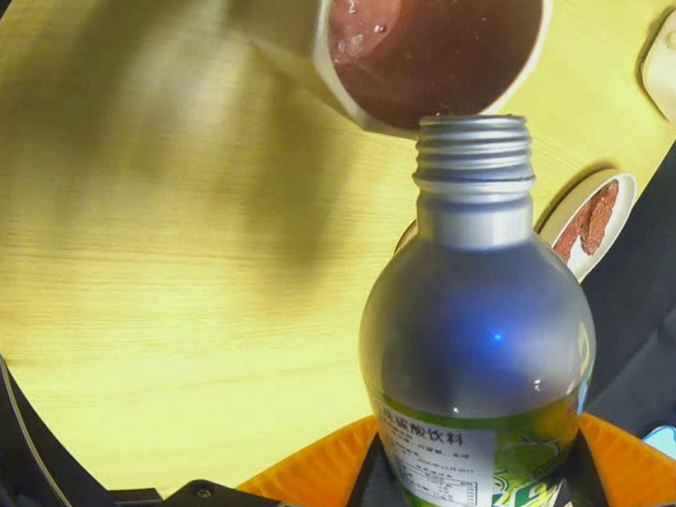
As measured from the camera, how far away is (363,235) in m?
0.293

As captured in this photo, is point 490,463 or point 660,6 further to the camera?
point 660,6

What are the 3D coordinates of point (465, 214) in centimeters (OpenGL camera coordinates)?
(2.7, 1.0, -8.1)

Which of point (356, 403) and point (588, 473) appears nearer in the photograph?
point (588, 473)

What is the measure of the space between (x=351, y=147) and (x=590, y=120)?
10.77 inches

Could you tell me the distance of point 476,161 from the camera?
7.7 centimetres

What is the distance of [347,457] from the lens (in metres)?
0.112

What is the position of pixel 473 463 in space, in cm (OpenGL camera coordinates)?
(3.0, -6.3, -8.5)

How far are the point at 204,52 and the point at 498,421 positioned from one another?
0.208 m

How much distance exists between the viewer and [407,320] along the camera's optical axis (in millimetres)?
85

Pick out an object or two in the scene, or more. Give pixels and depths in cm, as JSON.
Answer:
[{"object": "juice bottle", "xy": [477, 340], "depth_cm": 7.6}, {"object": "white mug", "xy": [421, 27], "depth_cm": 15.5}]

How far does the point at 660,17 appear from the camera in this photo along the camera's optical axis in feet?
0.837

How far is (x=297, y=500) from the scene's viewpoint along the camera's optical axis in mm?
90

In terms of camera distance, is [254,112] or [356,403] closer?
[254,112]

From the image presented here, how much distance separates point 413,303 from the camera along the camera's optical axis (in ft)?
0.281

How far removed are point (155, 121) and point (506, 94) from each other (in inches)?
6.46

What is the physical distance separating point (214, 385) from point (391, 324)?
271 mm

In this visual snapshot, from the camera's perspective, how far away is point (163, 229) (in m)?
0.216
